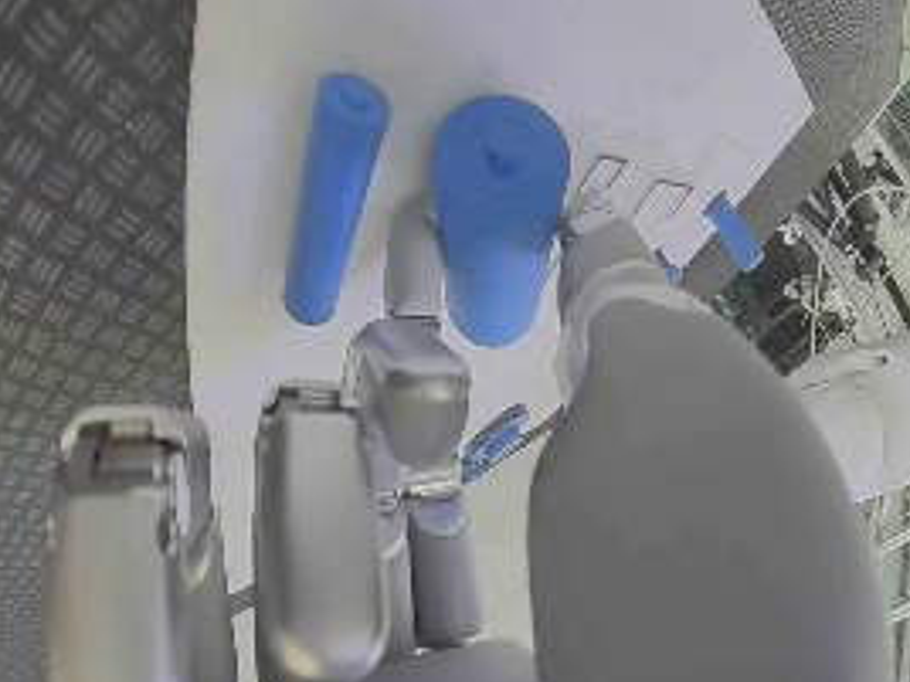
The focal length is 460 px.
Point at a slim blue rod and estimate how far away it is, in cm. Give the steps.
Position in the image: (337, 191)
Edges: (312, 325), (357, 75)
Size in pixels = sqrt((357 - 312)**2 + (325 - 75)**2) = 254 px
Physical size ~ 4.8 cm
Distance = focal length * physical size / size in pixels = 460 * 4.8 / 254 = 8.7 cm
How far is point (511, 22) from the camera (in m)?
0.096
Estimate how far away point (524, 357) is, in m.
0.292
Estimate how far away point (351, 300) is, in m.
0.139
